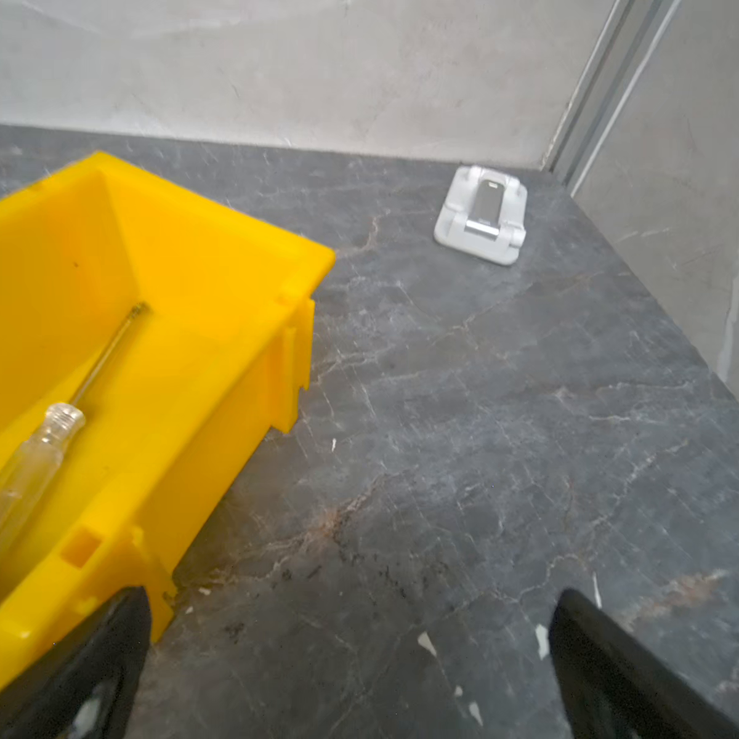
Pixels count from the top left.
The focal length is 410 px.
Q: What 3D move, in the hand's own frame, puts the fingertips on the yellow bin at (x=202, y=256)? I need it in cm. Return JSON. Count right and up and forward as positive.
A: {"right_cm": -7.5, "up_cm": 4.7, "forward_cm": 12.6}
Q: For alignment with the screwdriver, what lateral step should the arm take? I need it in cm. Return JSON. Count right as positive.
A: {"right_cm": -13.7}
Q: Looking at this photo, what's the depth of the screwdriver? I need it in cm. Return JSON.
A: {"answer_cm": 15.8}
